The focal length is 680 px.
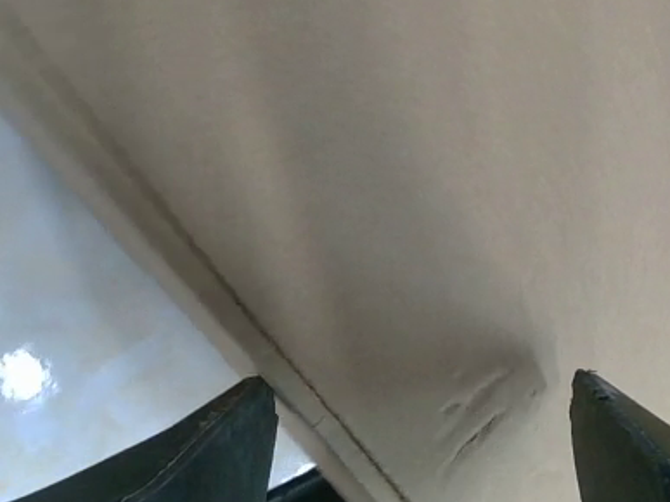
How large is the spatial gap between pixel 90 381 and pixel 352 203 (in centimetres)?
9.4

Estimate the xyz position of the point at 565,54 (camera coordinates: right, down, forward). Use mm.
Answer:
(50, -43, 145)

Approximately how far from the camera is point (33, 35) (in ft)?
0.34

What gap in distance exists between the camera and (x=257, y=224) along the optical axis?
0.12 m

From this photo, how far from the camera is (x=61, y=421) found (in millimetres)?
180

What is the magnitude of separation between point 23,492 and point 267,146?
0.12m

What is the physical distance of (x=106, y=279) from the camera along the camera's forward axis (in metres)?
0.18

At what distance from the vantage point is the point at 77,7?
10.5cm

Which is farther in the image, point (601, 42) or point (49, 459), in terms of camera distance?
point (49, 459)

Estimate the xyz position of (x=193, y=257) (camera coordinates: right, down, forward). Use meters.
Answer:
(-0.024, 0.001, 0.120)

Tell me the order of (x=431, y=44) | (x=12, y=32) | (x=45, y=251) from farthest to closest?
(x=45, y=251)
(x=431, y=44)
(x=12, y=32)

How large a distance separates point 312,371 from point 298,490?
110mm

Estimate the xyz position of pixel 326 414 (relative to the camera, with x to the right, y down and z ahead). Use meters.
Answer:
(-0.002, 0.033, 0.135)

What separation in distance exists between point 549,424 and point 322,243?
0.08 m

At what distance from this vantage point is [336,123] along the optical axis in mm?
126

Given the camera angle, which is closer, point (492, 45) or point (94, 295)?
point (492, 45)

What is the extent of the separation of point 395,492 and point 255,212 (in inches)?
2.71

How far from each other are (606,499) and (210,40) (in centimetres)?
10.2

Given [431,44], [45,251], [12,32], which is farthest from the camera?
[45,251]

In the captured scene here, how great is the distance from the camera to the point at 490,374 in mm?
150

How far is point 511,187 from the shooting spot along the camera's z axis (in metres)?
0.14

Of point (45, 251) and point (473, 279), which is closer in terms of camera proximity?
point (473, 279)

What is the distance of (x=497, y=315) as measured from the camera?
148mm
